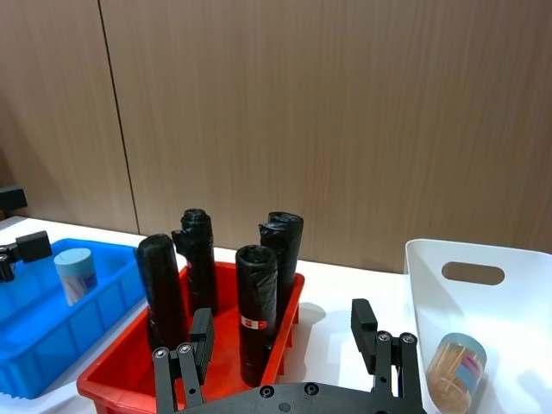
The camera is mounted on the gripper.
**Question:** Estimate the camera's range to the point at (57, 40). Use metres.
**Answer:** 0.645 m.

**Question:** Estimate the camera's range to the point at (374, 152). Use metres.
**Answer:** 0.543 m.

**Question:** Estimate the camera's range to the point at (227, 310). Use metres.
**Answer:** 0.506 m.

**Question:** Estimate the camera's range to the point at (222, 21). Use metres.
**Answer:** 0.547 m.

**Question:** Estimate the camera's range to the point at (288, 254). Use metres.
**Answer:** 0.426 m.

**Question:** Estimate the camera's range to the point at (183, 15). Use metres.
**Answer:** 0.563 m.

